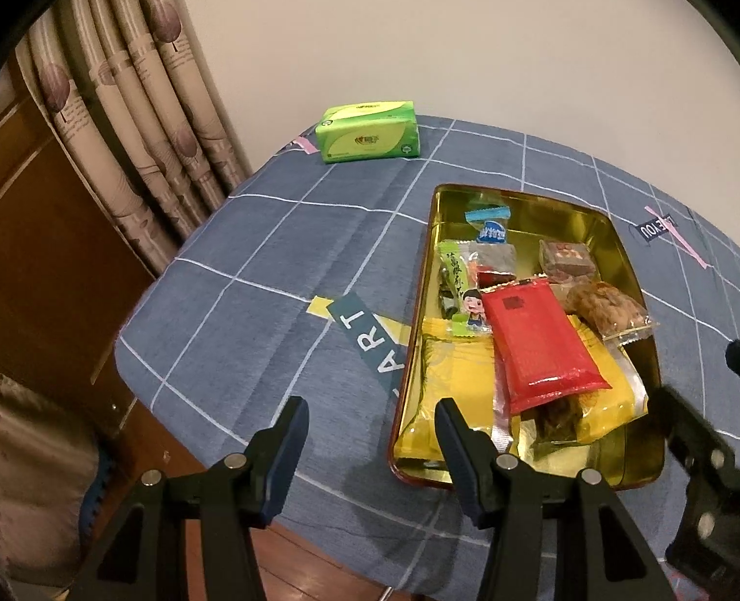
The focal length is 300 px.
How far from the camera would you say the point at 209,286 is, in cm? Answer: 28.3 centimeters
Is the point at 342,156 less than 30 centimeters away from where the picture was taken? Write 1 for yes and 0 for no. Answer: 0
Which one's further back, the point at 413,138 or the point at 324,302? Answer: The point at 413,138
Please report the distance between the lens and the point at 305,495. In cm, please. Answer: 16.1 centimeters
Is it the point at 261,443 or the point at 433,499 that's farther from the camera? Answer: The point at 433,499
